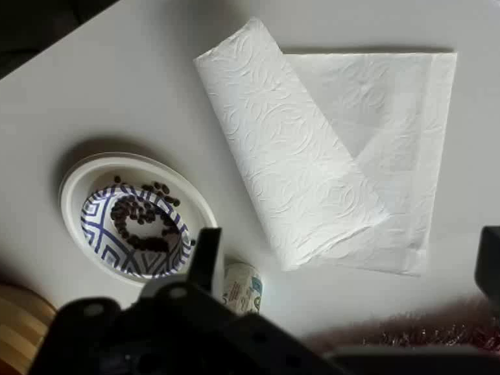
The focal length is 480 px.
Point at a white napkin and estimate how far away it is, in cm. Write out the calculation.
Location: (333, 119)
Edge pixels: (294, 269), (326, 55)
Apparent size = sqrt((326 - 294)^2 + (269 - 55)^2) = 216 px
Real size ≈ 25.1 cm
Depth = focal length * real size / apparent size = 480 * 25.1 / 216 = 55.8 cm
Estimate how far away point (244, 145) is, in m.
0.50
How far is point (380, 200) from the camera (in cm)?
55.5
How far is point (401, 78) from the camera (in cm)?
47.2
